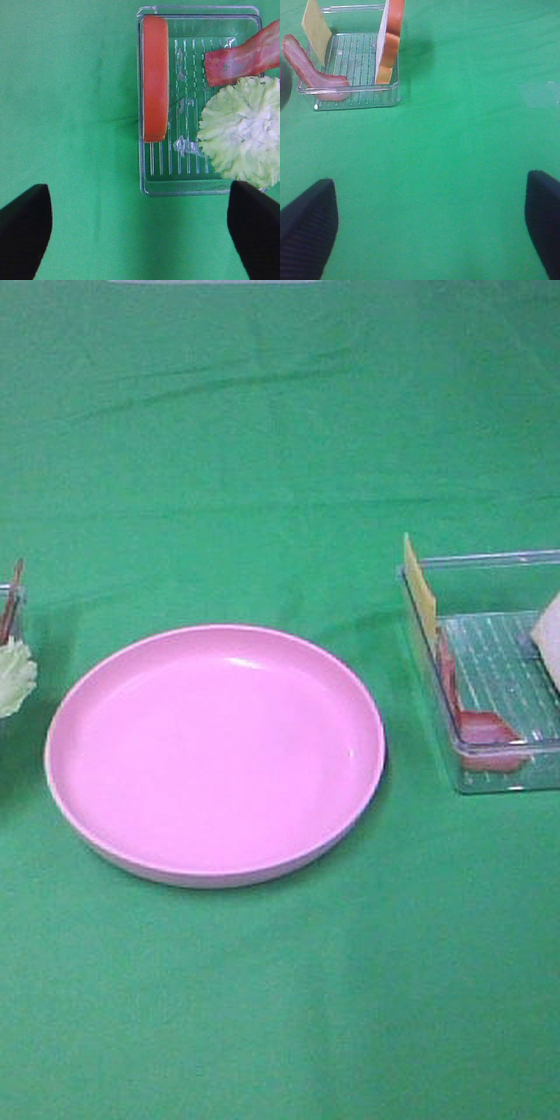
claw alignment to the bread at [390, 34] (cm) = 3.8 to the left; 2.0 up
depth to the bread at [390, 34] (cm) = 40.7
